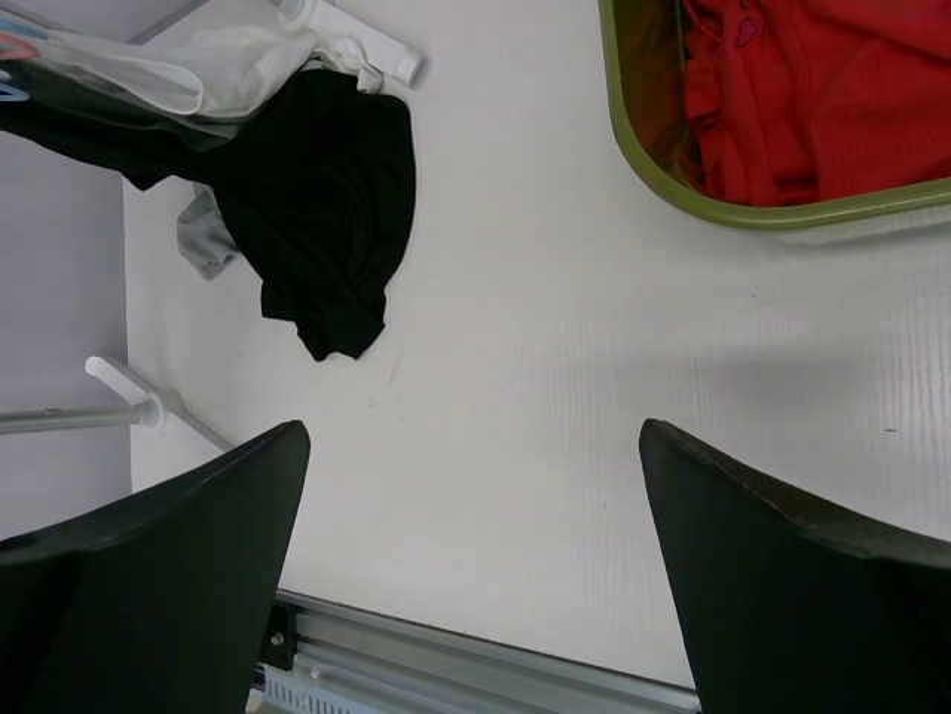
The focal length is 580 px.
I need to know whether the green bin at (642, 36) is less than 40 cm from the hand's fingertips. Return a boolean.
true
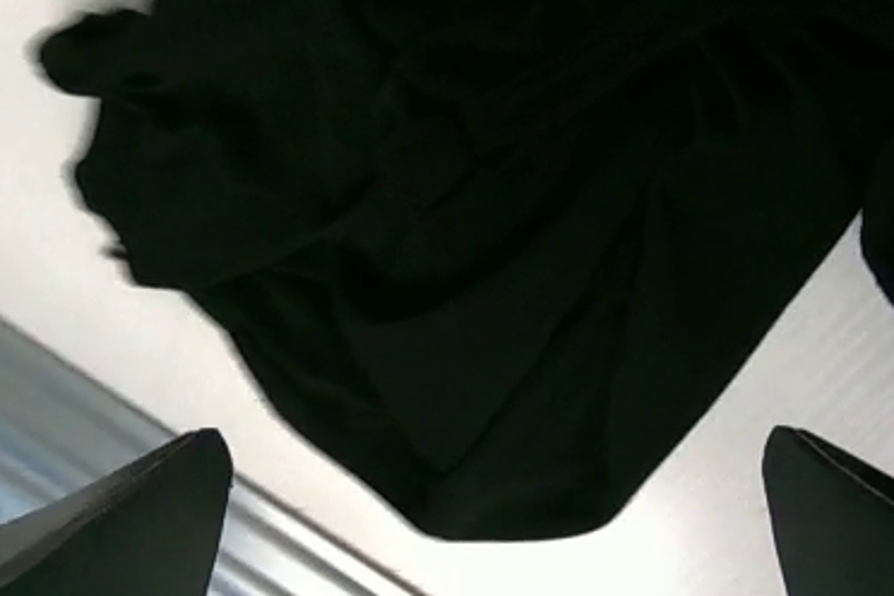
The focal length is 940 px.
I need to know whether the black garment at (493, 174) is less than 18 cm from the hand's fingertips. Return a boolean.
true
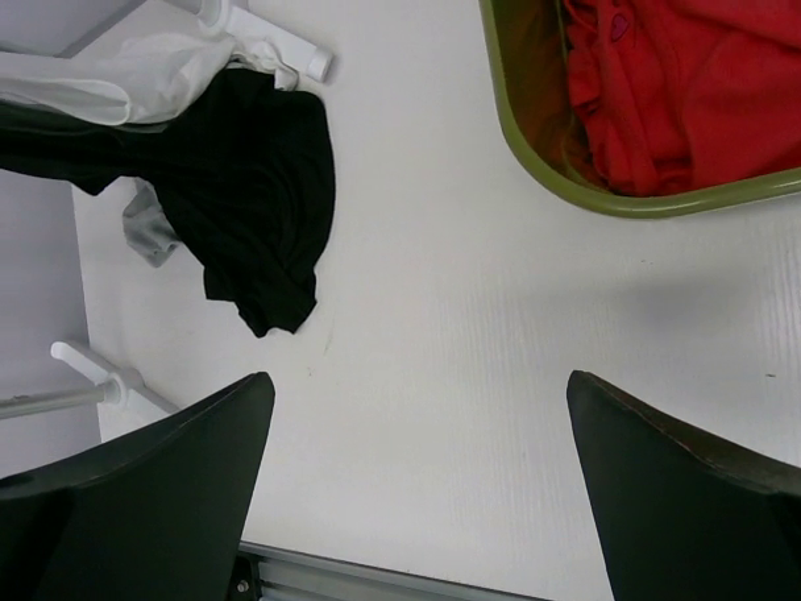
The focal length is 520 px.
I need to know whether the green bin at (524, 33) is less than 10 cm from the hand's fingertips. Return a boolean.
false
